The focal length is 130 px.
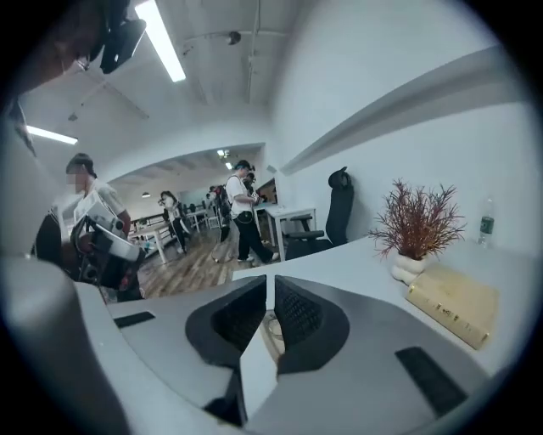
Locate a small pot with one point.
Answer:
(409, 269)

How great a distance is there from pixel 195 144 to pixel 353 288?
3.085m

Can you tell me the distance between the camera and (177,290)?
4.520 ft

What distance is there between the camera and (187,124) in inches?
82.10

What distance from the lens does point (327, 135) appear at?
3.255ft

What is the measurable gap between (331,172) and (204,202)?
12.917ft

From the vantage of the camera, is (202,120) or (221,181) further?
(221,181)

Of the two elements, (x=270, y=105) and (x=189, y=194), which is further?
(x=189, y=194)

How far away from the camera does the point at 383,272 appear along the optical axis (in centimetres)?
30.6

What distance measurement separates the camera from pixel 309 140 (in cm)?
123.0

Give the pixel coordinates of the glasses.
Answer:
(274, 330)

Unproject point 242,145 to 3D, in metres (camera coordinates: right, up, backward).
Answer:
(-0.611, 1.449, -2.447)

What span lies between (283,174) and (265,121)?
1237mm

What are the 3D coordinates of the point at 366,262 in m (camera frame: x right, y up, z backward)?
(0.331, -0.166, -0.378)

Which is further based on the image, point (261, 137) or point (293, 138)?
point (261, 137)

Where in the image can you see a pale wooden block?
(454, 302)

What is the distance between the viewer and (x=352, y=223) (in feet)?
3.447

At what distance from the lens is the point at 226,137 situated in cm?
230.4

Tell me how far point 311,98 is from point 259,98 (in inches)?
72.34

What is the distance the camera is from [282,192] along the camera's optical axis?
8.638 feet
